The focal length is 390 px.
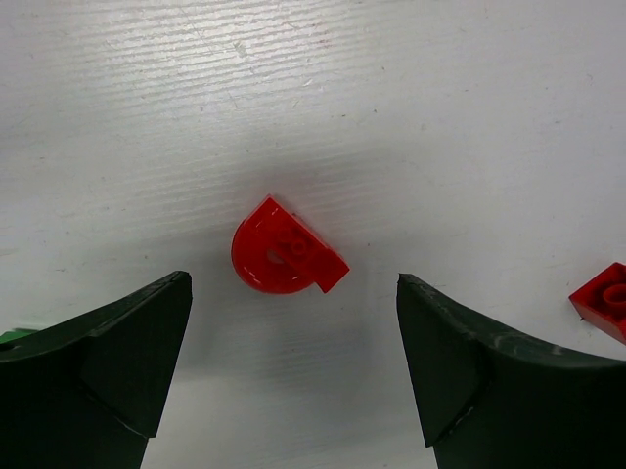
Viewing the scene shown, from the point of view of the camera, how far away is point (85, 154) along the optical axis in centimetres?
16.2

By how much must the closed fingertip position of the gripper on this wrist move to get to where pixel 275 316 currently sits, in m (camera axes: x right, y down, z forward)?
(-0.010, 0.023, 0.045)

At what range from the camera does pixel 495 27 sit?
164 millimetres

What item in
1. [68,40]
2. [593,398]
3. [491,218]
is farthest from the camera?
[491,218]

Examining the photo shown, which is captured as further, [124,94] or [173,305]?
[124,94]

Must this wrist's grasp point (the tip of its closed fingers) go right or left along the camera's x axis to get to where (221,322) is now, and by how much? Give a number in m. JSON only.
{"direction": "left", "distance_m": 0.037}

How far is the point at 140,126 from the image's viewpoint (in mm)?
161

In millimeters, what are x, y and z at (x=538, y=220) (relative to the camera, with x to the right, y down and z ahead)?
(119, -9, 195)

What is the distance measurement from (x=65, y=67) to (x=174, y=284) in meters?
0.100

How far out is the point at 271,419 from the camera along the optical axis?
0.700 ft

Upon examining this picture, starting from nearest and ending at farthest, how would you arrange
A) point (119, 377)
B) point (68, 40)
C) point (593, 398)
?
point (593, 398) → point (119, 377) → point (68, 40)

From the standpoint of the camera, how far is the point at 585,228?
7.84 inches

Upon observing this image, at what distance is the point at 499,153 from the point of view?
18.2cm

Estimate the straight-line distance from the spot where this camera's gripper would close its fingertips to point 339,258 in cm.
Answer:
3.2

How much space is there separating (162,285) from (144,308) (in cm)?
1.8

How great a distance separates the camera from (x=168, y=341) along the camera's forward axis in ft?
0.417

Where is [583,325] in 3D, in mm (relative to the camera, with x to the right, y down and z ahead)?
(160, 50, 218)

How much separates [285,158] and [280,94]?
27 mm

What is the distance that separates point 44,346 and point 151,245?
10.3 centimetres

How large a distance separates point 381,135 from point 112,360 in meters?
0.137

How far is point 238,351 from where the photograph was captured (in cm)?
19.8

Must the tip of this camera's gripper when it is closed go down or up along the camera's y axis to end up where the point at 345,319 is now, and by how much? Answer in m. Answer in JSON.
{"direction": "down", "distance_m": 0.026}

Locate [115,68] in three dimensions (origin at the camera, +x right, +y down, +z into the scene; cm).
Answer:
(-7.6, -6.8, 15.3)

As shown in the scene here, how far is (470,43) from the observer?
16.5cm

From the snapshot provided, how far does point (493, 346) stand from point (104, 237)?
162 millimetres

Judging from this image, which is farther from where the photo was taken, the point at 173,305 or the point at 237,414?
the point at 237,414

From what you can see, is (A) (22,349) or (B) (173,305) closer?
(A) (22,349)
